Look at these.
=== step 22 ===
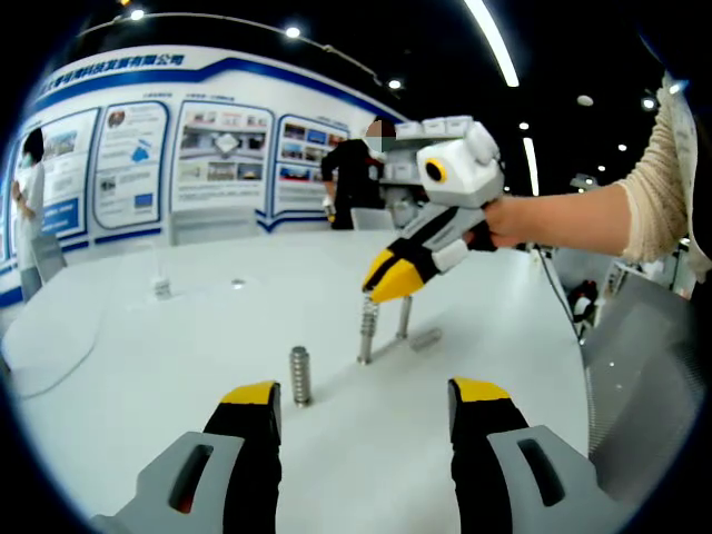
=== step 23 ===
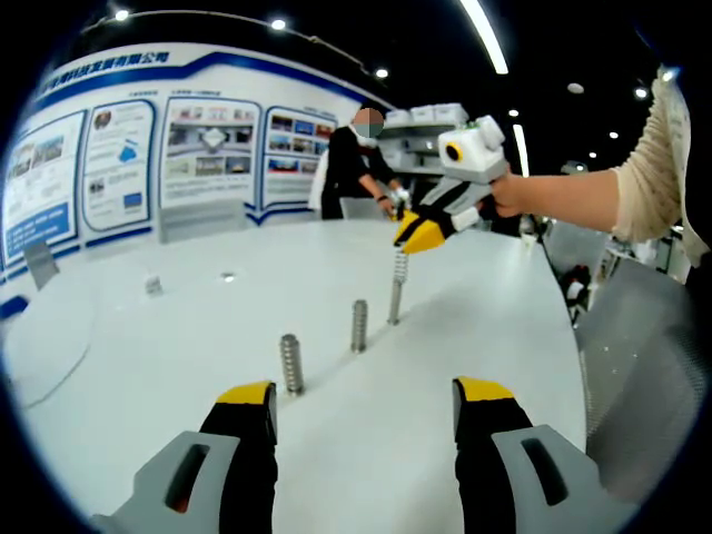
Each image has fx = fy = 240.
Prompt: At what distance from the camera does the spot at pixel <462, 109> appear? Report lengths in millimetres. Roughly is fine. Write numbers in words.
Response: one thousand nine hundred sixty-five millimetres

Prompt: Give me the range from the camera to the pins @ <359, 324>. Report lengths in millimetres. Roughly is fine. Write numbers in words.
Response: two hundred thirty-four millimetres

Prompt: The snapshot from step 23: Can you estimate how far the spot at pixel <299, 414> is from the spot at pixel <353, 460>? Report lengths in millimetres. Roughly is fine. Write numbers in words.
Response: fifty-eight millimetres

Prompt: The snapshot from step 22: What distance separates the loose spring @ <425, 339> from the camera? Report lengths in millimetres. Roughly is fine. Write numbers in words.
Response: two hundred eighty-four millimetres

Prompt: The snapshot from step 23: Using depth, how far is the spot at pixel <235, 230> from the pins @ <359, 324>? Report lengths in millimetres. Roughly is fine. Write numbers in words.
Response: nine hundred fifty-three millimetres

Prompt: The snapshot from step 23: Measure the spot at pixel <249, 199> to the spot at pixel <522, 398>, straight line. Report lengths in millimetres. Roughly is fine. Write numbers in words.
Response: two thousand three hundred sixteen millimetres

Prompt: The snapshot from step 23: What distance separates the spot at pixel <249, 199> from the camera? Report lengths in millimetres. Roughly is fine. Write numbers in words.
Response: one thousand nine hundred seventy-seven millimetres

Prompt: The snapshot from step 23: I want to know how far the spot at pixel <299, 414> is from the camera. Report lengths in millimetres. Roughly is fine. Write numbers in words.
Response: one hundred fifty-nine millimetres

